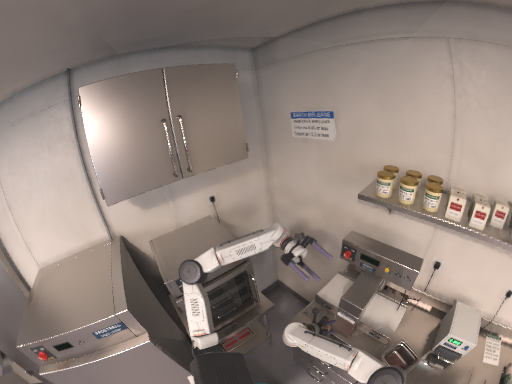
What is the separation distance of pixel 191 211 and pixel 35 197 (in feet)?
3.657

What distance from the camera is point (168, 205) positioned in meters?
1.234

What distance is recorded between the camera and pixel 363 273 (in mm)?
805

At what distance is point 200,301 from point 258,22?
139.7 centimetres

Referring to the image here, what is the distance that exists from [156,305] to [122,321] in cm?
69.6

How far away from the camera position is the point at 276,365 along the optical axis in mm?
1294

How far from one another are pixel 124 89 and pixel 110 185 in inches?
16.71

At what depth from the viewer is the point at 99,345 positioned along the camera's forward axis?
45.0cm

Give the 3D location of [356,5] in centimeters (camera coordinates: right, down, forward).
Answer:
(48.1, -89.4, 55.2)

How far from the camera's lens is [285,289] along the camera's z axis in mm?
2153

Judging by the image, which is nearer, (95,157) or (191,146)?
(95,157)

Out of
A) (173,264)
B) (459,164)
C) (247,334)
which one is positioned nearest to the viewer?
(459,164)

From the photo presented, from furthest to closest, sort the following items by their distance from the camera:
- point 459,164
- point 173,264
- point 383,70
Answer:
point 173,264 > point 383,70 > point 459,164

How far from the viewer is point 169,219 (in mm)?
1259

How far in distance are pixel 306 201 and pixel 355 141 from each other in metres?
0.612

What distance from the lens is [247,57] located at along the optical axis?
4.219ft

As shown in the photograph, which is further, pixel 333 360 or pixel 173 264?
pixel 173 264

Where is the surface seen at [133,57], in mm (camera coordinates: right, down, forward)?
(-736, -808, 830)

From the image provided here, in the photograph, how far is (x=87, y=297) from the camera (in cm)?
54.7

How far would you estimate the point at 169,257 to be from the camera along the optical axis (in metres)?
0.977

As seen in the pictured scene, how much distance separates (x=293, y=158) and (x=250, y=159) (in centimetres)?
35.2

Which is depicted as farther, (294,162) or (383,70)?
(294,162)

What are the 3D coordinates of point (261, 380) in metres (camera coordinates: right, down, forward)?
(0.048, 1.645, 1.164)
